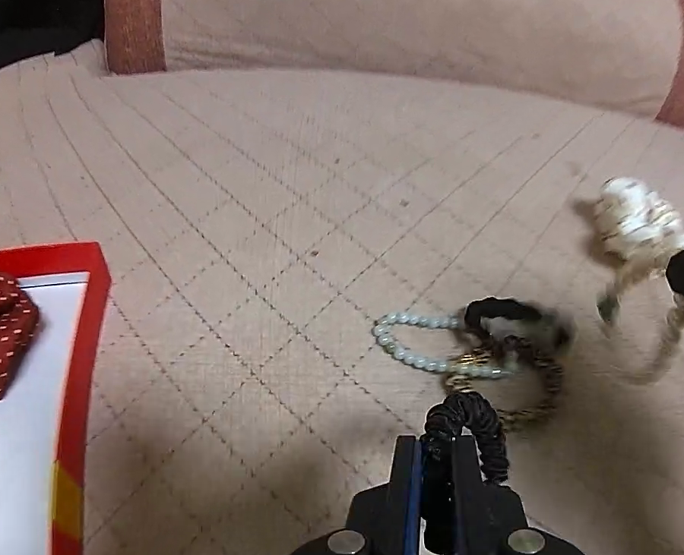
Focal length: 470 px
A straight line from the white scrunchie at (633, 221) to the red-rimmed tray at (80, 369) would be 337 millimetres long.
Of the two, the red-rimmed tray at (80, 369) and the spot at pixel (453, 336), the one nearest the camera is the red-rimmed tray at (80, 369).
The distance from the camera to the white scrunchie at (633, 221) is 268 millimetres.
The spot at pixel (351, 341) is at a depth of 240 millimetres.
In camera coordinates, the spot at pixel (220, 120) has a depth of 375 millimetres.
Subtracting the depth of the spot at pixel (660, 353) from that of the spot at pixel (345, 187) gives 78 millimetres.
The distance between the lens and the spot at pixel (175, 223) is 289 millimetres.
